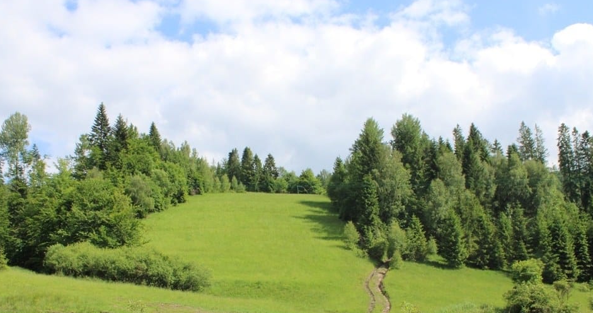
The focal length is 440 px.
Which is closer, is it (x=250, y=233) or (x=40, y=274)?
(x=40, y=274)

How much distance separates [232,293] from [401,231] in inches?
1234

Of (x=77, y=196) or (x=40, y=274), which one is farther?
(x=77, y=196)

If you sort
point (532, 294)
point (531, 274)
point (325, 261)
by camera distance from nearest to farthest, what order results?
point (532, 294) → point (531, 274) → point (325, 261)

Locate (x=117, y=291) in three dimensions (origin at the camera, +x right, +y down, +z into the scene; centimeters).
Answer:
(-1293, 972, 3131)

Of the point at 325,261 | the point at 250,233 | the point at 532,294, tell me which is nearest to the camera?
the point at 532,294

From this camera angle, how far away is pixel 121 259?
137 ft

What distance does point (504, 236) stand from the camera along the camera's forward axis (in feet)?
223

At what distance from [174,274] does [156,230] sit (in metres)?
30.7

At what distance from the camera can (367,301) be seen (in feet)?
143

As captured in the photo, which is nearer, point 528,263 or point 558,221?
point 528,263

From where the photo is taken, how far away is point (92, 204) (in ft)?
189

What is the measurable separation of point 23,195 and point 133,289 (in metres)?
53.3

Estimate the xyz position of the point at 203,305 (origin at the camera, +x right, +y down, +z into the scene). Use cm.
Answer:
(-616, 981, 2870)

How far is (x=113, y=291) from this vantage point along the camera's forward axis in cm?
3064

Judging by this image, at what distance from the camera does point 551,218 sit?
7150 cm

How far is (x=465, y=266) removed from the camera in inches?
2515

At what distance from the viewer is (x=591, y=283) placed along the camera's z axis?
58.4 meters

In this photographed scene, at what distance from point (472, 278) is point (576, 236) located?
20942 millimetres

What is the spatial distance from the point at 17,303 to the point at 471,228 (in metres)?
63.0

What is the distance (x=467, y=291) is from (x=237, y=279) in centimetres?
2713

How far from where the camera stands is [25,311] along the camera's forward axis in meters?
17.4

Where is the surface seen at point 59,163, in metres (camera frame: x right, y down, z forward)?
(-38.68, 1.11, 71.37)
